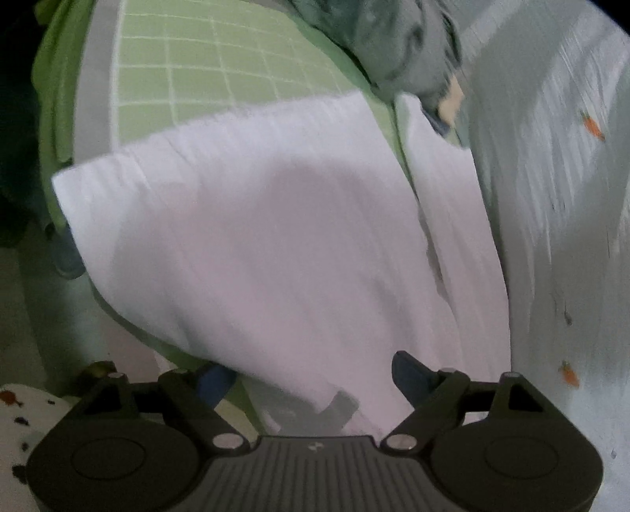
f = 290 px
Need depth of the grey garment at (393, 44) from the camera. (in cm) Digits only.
24.5
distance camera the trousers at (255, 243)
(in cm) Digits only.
17.0
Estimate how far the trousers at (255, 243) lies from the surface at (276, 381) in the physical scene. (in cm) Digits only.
8.0
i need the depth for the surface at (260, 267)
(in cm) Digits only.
16.9
